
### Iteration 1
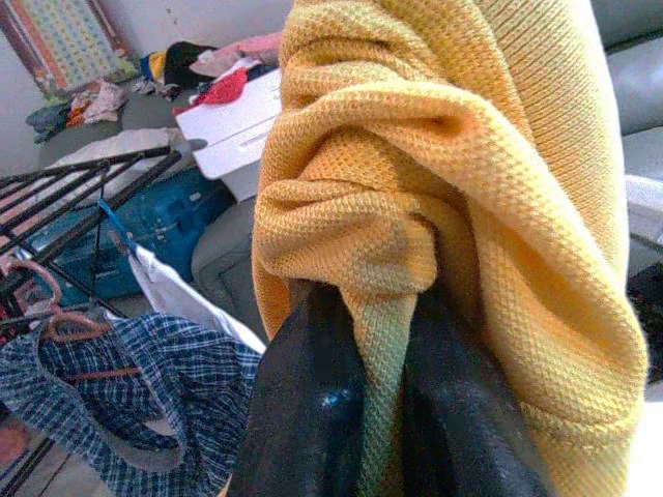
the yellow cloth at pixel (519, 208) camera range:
5.8 cm

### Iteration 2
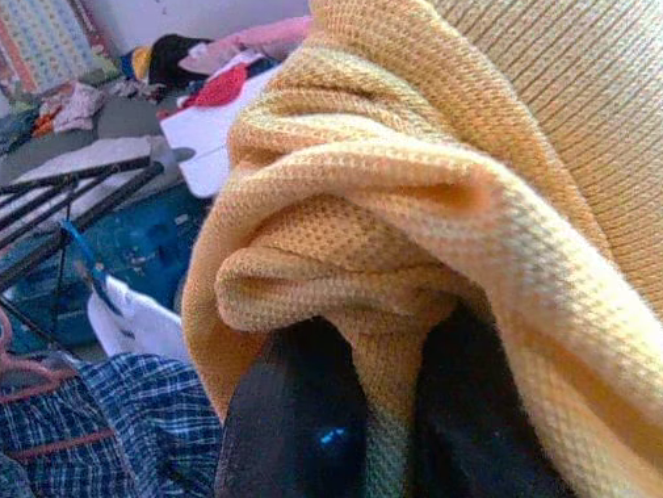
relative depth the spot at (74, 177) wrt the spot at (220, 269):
79.8 cm
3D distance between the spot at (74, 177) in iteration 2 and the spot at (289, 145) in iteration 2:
91.4 cm
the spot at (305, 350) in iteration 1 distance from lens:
6.1 cm

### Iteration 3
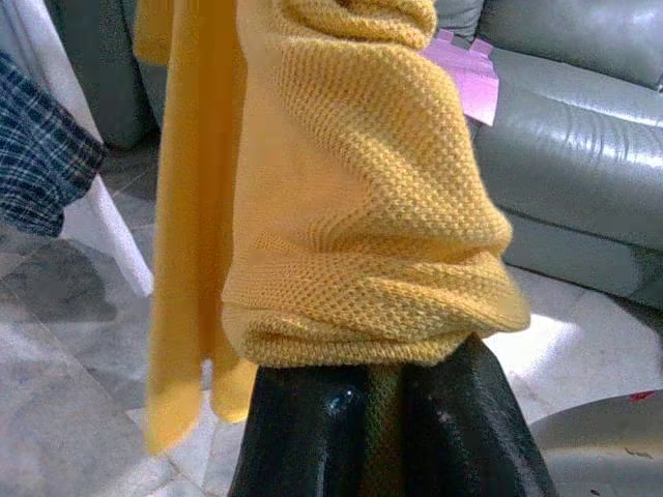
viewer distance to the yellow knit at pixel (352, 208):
6.0 cm
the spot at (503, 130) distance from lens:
83.3 cm

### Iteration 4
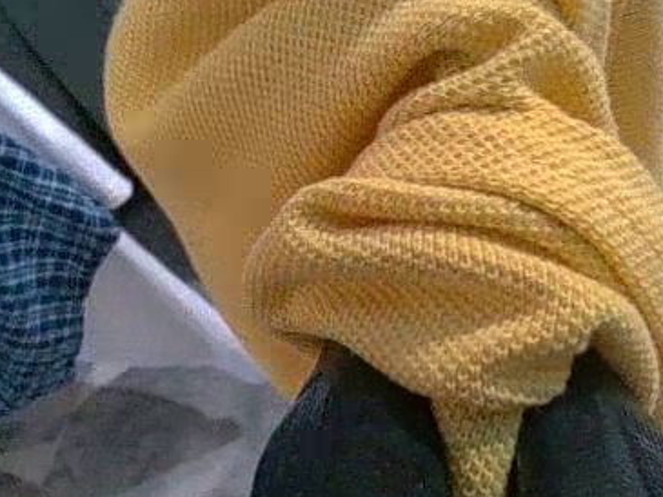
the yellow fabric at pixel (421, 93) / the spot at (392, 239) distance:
1.7 cm
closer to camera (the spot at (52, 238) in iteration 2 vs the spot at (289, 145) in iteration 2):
the spot at (289, 145) in iteration 2
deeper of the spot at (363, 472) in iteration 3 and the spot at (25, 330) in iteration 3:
the spot at (25, 330) in iteration 3
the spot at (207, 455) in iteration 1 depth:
61.0 cm
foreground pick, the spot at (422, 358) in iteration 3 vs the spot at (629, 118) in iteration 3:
the spot at (422, 358) in iteration 3
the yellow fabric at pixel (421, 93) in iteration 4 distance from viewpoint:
7.4 cm
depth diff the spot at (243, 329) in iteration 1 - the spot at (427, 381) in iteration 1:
59.7 cm
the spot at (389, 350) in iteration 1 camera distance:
6.4 cm
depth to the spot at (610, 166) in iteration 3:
84.0 cm
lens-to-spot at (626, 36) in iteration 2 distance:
7.1 cm
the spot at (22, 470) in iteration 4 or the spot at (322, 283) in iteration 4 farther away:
the spot at (22, 470) in iteration 4
